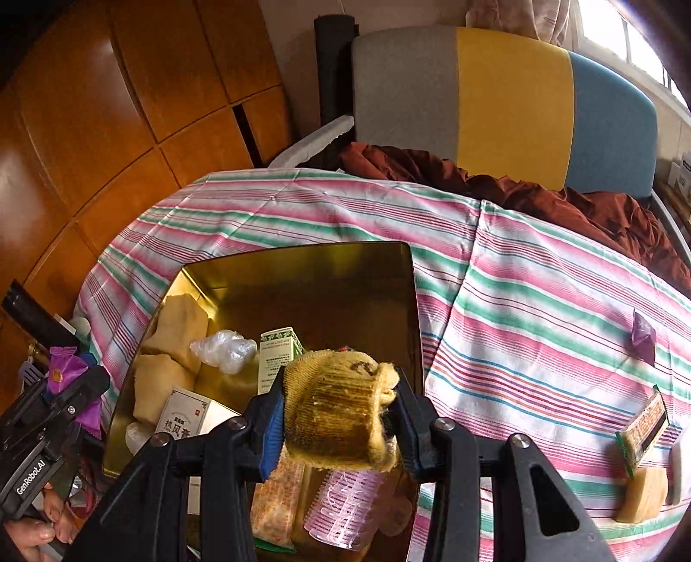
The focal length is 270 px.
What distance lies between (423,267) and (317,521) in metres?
0.254

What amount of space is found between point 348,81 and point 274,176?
2.130ft

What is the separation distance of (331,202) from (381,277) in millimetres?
183

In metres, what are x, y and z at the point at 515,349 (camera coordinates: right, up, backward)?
(0.159, -0.044, -0.200)

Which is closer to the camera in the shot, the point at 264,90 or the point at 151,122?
the point at 151,122

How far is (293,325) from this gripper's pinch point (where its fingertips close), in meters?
0.147

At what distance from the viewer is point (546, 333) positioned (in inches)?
7.89

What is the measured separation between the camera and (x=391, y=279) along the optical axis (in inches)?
10.45

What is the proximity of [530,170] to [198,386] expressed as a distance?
3.157ft

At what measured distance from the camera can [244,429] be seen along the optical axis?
0.240ft

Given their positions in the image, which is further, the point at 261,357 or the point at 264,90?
the point at 264,90

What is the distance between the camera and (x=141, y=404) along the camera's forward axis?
0.172 m

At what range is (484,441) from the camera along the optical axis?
6.9 cm

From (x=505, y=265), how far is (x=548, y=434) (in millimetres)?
193

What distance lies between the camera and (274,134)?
1066 millimetres

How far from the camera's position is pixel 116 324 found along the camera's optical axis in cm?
34.0

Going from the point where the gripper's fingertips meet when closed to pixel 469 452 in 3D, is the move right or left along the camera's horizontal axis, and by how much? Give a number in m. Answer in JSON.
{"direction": "right", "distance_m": 0.036}

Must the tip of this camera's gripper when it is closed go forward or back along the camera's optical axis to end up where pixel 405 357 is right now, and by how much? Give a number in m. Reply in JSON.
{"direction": "forward", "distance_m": 0.092}

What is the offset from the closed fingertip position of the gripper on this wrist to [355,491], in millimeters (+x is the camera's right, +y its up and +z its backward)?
(9, -79, -3)

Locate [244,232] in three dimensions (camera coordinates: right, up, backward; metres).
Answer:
(-0.153, 0.112, -0.399)

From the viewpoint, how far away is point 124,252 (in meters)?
0.508

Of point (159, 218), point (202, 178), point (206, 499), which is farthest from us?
point (202, 178)

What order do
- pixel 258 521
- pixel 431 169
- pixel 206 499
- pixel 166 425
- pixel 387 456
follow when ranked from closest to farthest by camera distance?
pixel 206 499, pixel 387 456, pixel 258 521, pixel 166 425, pixel 431 169

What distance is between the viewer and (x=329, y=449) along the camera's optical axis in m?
0.085

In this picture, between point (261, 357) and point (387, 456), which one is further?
point (261, 357)

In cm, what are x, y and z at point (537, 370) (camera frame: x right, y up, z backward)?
(17.6, -6.1, -18.3)

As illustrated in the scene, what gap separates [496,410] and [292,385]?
0.171 metres
